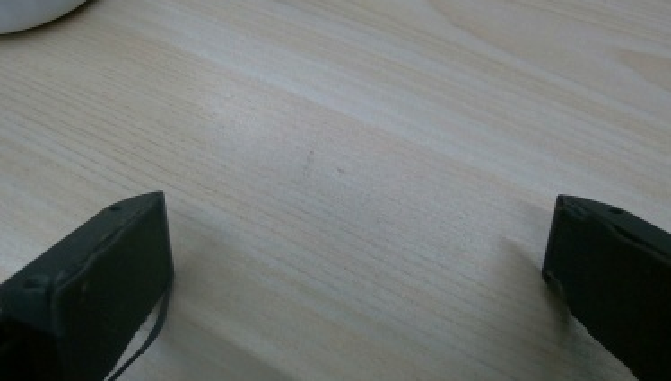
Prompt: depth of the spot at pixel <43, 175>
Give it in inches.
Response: It's about 4.2 in away.

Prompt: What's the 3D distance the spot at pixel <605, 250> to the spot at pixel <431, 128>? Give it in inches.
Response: Roughly 2.3 in in a straight line.

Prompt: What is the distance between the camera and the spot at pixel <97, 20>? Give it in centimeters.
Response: Estimated at 13.3 cm.

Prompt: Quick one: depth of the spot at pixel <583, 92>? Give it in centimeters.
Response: It's roughly 12.5 cm from the lens.

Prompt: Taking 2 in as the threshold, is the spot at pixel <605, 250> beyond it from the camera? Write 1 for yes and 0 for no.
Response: 1

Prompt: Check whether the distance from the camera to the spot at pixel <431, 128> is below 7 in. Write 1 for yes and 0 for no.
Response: 1

